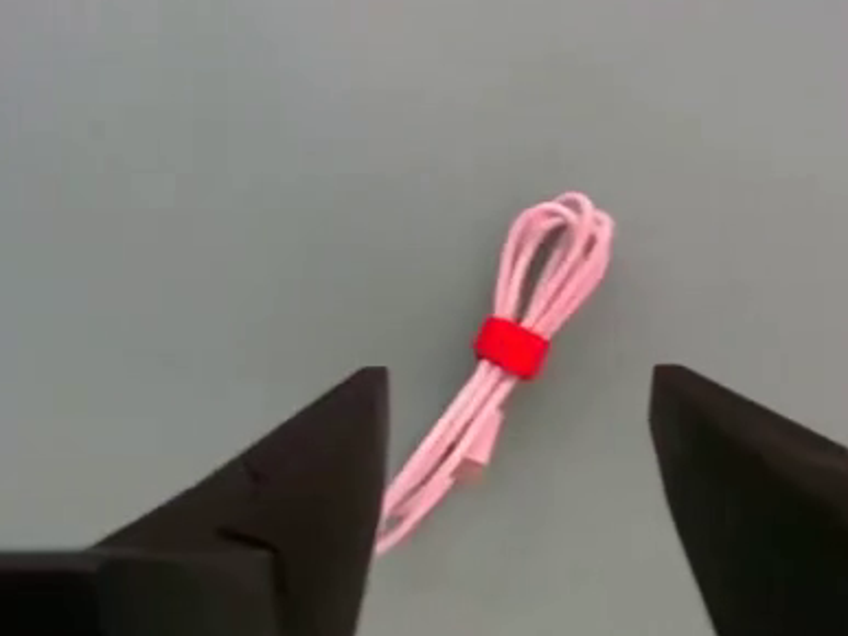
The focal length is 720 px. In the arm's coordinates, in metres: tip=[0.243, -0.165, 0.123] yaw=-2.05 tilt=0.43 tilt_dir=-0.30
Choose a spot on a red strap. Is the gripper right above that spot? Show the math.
Red strap: pixel (509, 345)
Where the gripper would land: (533, 368)
Offset right in the image ≈ -0.007 m
Offset up in the image ≈ 0.007 m
Image right, in the arm's axes = (cos(yaw), sin(yaw)) = (cos(-2.05), sin(-2.05)) = (-0.461, -0.887)
Image up, in the arm's axes = (-sin(yaw), cos(yaw)) = (0.887, -0.461)
Move = offset right × image right + offset up × image up = -0.007 × (-0.461, -0.887) + 0.007 × (0.887, -0.461) = (0.009, 0.003) m
Goal = tip + move = (0.243, -0.165) + (0.009, 0.003) = (0.252, -0.162) m
Length of the move = √(0.009² + 0.003²) = 0.009 m
Lined up (within 0.02 m)? 0.009 < 0.02, so yes
